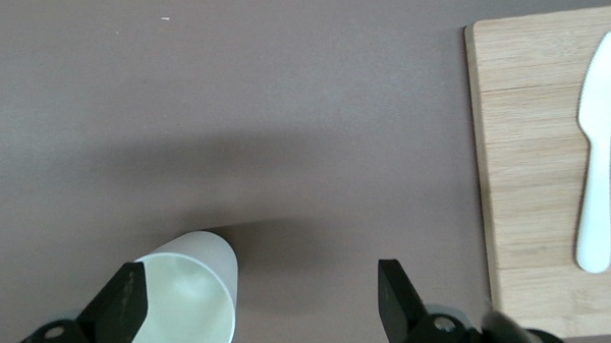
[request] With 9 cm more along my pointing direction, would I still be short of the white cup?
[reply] Yes.
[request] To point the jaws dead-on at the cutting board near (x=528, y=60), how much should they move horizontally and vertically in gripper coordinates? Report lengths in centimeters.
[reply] Right by 18.7 cm, up by 9.0 cm.
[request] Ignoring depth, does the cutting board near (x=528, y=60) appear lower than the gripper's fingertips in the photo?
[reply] No.
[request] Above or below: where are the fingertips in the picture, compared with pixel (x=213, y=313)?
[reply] Above.
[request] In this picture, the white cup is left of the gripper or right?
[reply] Left.
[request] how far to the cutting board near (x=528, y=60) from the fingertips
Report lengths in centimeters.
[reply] 24.6 cm.
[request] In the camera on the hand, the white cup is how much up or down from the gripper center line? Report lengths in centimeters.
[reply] Down by 7.2 cm.
